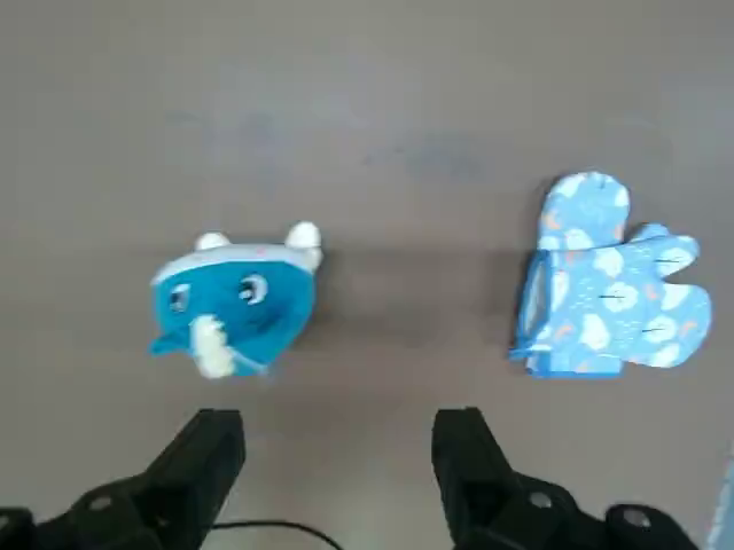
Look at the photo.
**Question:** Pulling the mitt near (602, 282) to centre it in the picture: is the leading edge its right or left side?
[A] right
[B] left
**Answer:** [B]

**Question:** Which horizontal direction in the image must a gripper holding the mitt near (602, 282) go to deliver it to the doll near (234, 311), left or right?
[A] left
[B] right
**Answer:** [A]

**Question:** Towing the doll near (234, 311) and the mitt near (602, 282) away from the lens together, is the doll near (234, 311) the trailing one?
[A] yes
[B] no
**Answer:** [A]

